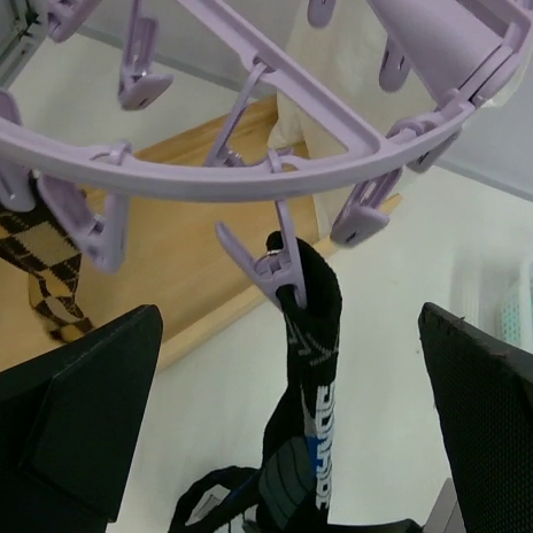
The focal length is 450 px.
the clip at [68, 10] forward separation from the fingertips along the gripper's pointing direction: 160 mm
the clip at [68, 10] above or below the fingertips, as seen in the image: above
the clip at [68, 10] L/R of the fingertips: left
